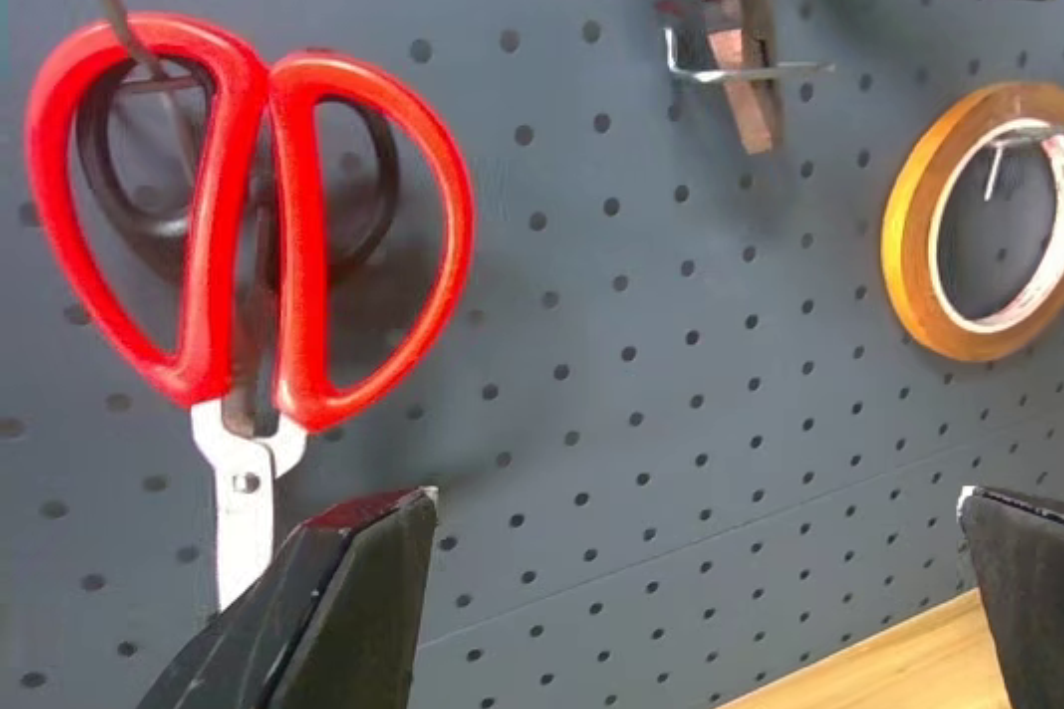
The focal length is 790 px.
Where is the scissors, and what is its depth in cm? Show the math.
Location: (192, 375)
Opposite edges: (108, 340), (465, 173)
Span in the image = √((465 - 108)² + (340 - 173)²) = 394 px
True span ≈ 8.9 cm
Distance from the camera = focal length · true span / span in the image = 790 · 8.9 / 394 = 17.8 cm
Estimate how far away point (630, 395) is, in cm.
27.0
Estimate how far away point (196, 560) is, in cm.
23.0
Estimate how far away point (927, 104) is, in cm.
27.3
